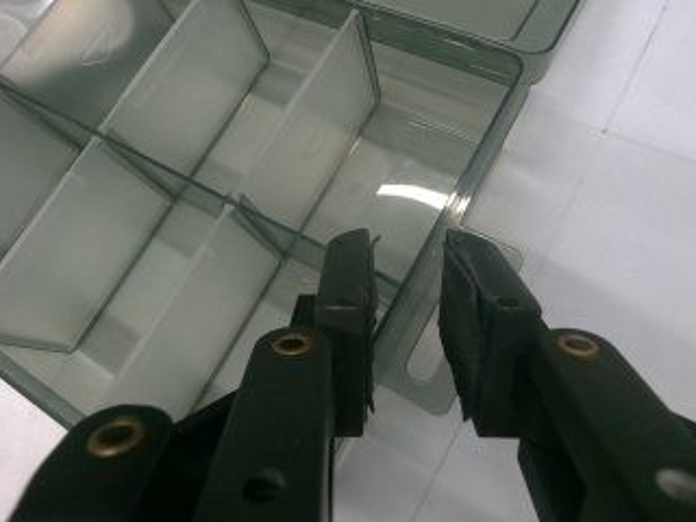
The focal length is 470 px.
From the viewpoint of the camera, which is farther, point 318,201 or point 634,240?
point 318,201

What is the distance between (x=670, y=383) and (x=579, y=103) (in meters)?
0.090

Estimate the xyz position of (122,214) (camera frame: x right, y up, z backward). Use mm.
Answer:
(-71, 15, -152)

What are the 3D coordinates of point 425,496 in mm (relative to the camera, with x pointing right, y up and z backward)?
(21, -64, -126)

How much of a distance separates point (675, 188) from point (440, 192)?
7.0 centimetres

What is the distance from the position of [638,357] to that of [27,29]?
21.8cm

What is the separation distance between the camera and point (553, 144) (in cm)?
14.8

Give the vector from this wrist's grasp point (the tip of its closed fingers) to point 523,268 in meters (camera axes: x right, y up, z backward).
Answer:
(0.038, 0.004, -0.027)

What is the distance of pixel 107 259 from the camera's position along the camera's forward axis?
15.5cm

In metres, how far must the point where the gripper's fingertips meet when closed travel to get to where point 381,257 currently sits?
0.038

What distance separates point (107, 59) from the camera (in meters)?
0.177

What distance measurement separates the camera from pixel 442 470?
127 mm

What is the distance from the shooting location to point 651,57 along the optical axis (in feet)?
0.492

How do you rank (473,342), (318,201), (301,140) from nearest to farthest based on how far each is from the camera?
(473,342) → (301,140) → (318,201)

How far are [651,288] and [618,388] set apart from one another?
0.088 meters

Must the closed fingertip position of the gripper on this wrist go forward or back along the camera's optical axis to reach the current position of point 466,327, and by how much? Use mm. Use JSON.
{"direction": "back", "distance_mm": 30}

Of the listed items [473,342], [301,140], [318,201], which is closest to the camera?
[473,342]

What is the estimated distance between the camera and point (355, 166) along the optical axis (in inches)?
6.28

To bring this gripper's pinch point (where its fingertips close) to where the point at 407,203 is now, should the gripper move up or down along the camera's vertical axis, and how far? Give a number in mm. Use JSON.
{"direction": "up", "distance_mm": 25}

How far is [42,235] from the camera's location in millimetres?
131

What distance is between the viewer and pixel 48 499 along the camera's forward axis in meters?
0.048

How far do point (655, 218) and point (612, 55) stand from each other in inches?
2.33

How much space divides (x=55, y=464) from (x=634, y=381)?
70mm

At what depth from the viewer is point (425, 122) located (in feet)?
0.521

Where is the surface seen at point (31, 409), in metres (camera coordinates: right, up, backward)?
(-0.104, -0.049, -0.159)

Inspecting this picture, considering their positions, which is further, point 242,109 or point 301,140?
point 242,109
